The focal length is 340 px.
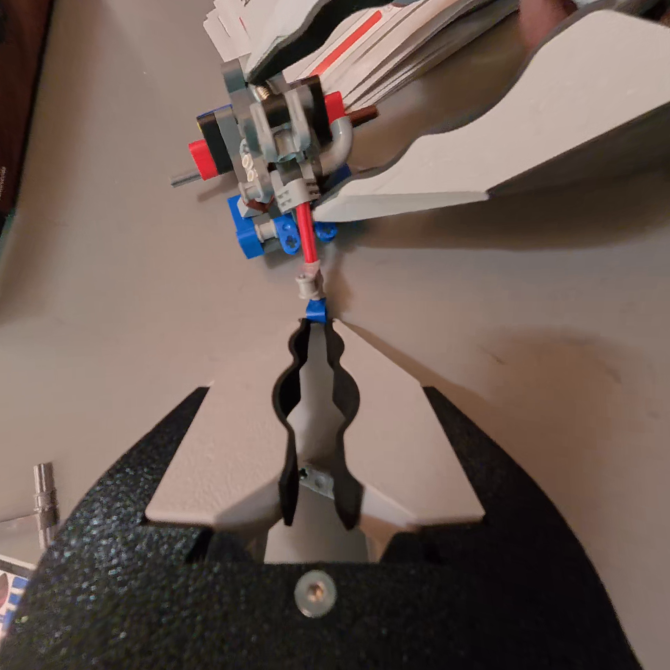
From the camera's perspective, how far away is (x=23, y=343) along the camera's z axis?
0.585 ft

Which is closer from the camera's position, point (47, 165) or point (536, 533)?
point (536, 533)

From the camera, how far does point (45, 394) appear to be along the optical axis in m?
0.170

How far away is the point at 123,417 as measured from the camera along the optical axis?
0.161m

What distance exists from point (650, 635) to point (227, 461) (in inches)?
6.28

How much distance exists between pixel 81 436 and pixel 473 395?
187 millimetres

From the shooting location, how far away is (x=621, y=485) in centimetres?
12.7

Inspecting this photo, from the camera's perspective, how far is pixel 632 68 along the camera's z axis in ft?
0.274

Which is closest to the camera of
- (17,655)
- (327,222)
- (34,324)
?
(17,655)

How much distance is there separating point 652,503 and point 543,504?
9.8 centimetres

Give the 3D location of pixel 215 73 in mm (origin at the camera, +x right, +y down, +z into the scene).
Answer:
(-65, -140, 193)

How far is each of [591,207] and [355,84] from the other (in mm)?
115

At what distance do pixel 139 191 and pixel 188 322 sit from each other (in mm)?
81

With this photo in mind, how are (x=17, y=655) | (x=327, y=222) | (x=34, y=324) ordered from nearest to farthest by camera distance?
(x=17, y=655), (x=327, y=222), (x=34, y=324)

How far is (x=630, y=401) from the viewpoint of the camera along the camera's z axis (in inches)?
5.22

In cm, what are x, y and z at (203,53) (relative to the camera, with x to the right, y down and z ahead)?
(-7.3, -15.4, 19.7)

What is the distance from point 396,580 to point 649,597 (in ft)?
0.441

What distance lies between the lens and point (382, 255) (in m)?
0.159

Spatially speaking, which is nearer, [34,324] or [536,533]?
[536,533]

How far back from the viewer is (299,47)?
0.110m

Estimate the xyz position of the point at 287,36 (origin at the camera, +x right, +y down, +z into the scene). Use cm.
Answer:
(-1.4, -8.6, 10.5)

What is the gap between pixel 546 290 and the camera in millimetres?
145

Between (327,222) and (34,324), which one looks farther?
(34,324)
